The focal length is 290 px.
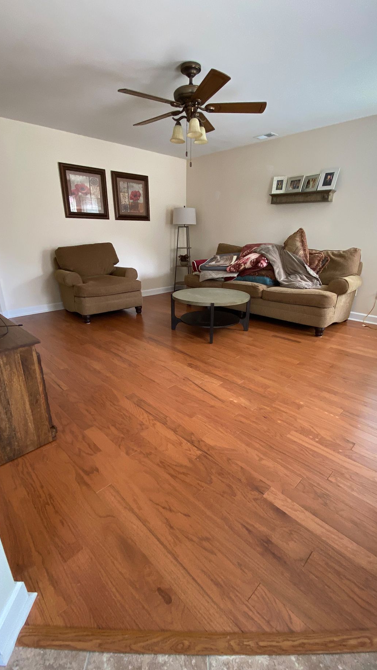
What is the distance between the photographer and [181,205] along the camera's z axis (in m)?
5.40

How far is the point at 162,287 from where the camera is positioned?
5429 mm

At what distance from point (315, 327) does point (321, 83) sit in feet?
7.20

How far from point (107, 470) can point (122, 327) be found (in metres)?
2.17

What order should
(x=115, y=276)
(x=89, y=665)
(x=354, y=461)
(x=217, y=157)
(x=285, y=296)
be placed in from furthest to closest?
(x=217, y=157)
(x=115, y=276)
(x=285, y=296)
(x=354, y=461)
(x=89, y=665)

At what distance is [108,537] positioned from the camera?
1.05 m

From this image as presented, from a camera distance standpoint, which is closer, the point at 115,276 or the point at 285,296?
the point at 285,296

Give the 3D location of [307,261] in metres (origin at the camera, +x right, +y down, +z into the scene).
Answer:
(1.52, -0.93, 3.64)

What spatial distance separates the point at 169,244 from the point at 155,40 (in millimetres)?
3424

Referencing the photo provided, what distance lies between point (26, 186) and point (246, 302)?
3042 millimetres

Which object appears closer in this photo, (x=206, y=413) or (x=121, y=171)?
(x=206, y=413)

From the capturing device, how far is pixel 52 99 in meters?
2.79

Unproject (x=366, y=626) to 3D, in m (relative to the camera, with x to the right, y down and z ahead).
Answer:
(0.51, 0.83, 0.80)

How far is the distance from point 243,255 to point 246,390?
97.0 inches

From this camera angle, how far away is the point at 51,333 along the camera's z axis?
10.3 feet

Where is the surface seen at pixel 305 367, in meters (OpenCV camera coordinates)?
(0.98, 0.28, 2.38)

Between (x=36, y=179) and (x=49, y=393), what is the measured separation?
118 inches

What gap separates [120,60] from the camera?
2.18 meters

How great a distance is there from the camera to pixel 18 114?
315 centimetres

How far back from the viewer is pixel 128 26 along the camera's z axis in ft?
6.01

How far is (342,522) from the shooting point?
111cm

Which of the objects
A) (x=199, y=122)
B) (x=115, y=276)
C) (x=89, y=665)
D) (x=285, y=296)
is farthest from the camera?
(x=115, y=276)

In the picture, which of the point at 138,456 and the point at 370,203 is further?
the point at 370,203
